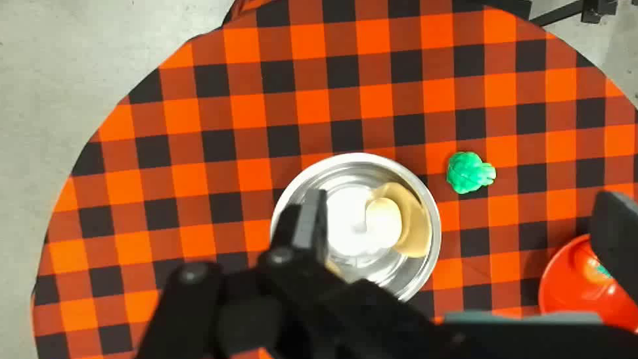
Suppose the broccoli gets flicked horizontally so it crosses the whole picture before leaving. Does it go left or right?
Left
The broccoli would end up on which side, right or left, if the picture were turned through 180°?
Left
